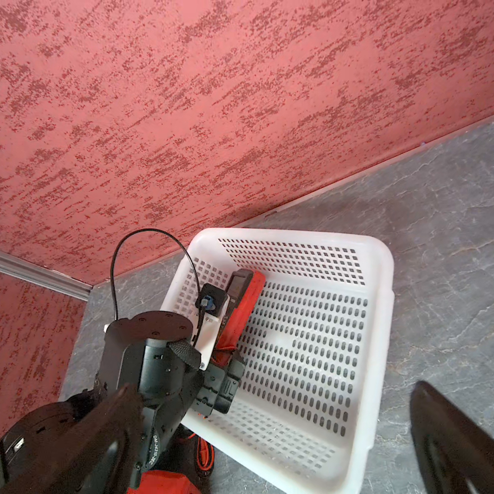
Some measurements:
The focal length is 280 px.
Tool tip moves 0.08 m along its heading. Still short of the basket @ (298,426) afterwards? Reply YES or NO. YES
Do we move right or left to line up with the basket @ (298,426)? I'd say right.
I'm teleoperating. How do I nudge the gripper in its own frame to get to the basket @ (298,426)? It's 0.036 m right, 0.288 m down and 0.170 m forward.
